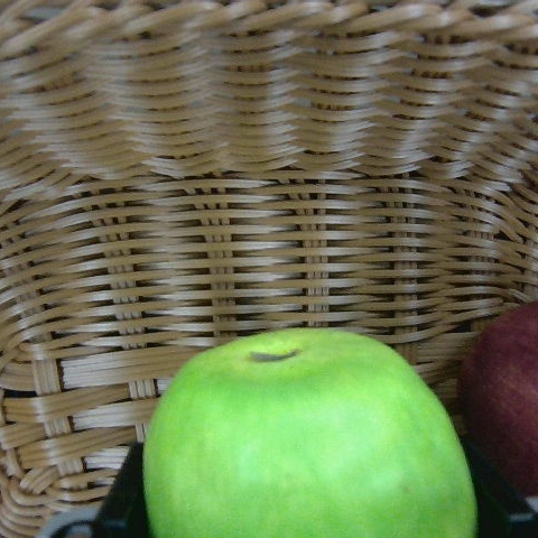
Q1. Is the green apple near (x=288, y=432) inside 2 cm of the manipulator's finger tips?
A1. No

